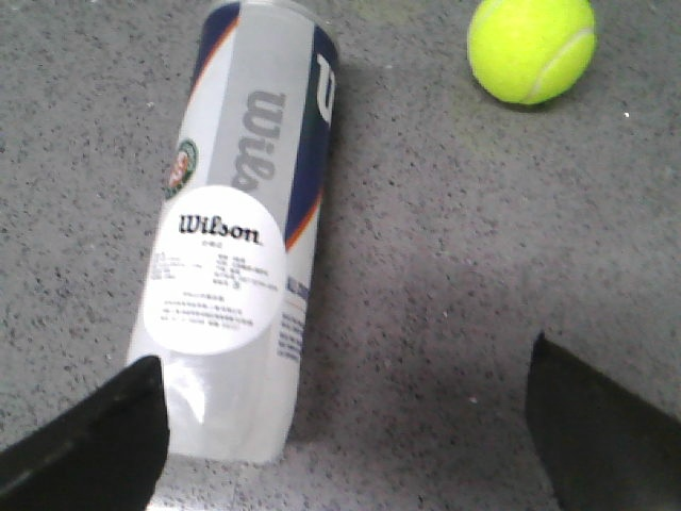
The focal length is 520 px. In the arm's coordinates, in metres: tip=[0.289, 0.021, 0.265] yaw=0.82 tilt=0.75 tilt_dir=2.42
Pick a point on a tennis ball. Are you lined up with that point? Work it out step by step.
Tennis ball: at (530, 47)
Going straight down, the gripper lands at: (360, 426)
Error right in the image ≈ 0.094 m
Error up in the image ≈ 0.182 m
Image right, in the arm's axes = (cos(yaw), sin(yaw)) = (cos(0.82), sin(0.82)) = (0.682, 0.731)
Image up, in the arm's axes = (-sin(yaw), cos(yaw)) = (-0.731, 0.682)
Move = error right * image right + error up * image up = 0.094 * (0.682, 0.731) + 0.182 * (-0.731, 0.682) = (-0.069, 0.193) m
Goal = tip + move = (0.289, 0.021) + (-0.069, 0.193) = (0.220, 0.214) m
Distance to move = sqrt((-0.069)^2 + 0.193^2) = 0.205 m
Lined up (within 0.02 m)? 0.205 >= 0.02, so no
